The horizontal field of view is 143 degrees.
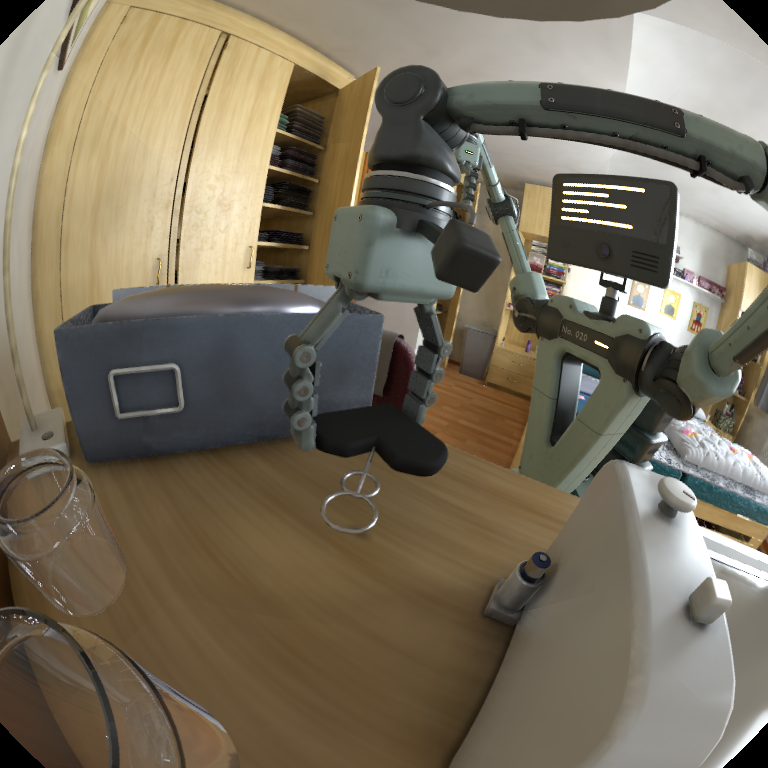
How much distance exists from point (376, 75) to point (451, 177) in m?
1.578

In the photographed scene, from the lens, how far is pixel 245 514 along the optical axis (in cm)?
22.7

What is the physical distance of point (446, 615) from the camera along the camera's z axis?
16.9 centimetres

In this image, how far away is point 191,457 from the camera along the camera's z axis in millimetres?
274

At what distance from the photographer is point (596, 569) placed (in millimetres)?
95

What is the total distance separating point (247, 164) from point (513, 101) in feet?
4.632

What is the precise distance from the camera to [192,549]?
0.179m

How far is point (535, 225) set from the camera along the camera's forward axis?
2450 mm

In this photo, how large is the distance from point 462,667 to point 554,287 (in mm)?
3134

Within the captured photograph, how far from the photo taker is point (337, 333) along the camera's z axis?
327 millimetres

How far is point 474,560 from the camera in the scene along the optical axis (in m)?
0.218

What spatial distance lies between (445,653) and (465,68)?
2018mm

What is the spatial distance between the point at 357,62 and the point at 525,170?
1.856 metres

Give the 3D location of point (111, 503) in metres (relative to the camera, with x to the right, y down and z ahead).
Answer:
(-0.243, 0.107, 0.184)

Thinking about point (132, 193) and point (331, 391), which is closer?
point (331, 391)

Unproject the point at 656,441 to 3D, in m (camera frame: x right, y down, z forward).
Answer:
(0.661, 0.139, 0.533)

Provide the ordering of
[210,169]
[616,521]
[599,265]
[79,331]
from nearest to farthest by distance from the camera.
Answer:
[616,521] → [79,331] → [599,265] → [210,169]

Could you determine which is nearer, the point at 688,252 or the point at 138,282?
the point at 138,282

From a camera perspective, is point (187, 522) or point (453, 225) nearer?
point (453, 225)

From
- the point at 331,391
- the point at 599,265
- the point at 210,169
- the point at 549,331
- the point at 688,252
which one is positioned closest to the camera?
the point at 331,391

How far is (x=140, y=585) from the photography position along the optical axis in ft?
0.437

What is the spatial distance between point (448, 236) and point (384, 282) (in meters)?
0.058

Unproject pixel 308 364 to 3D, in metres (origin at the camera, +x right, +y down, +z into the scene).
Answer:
(-0.047, -0.012, 0.188)
